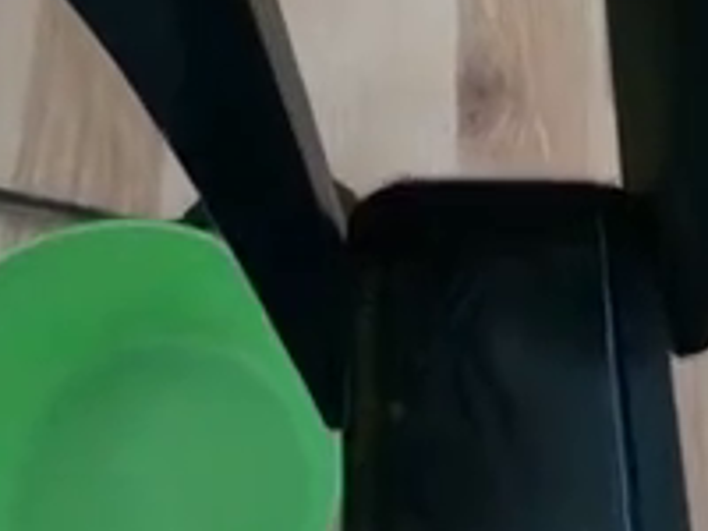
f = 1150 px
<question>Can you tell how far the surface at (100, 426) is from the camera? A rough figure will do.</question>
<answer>It's 32 cm away.</answer>
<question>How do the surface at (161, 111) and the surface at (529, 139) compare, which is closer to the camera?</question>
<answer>Pretty sure it's the surface at (161, 111).</answer>
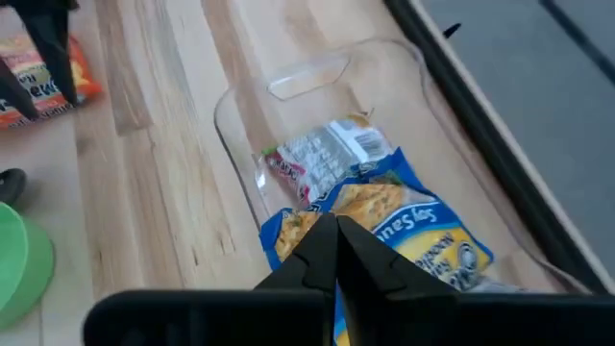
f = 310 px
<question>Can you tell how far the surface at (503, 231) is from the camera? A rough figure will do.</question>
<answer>It's 30 cm away.</answer>
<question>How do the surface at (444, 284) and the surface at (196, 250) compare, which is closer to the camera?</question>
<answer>Pretty sure it's the surface at (444, 284).</answer>
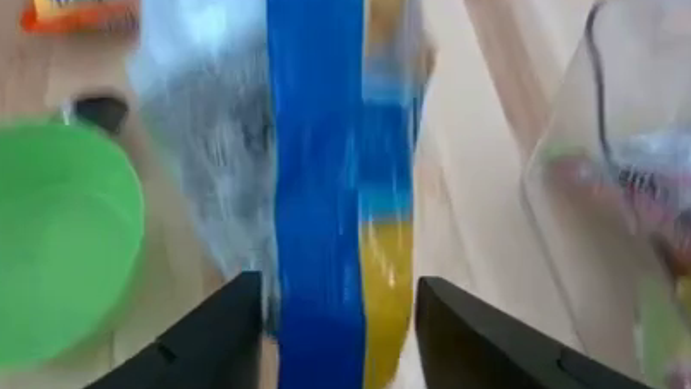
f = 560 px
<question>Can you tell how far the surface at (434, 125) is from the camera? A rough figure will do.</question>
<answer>It's 32 cm away.</answer>
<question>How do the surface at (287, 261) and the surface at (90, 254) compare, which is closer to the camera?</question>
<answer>Pretty sure it's the surface at (287, 261).</answer>
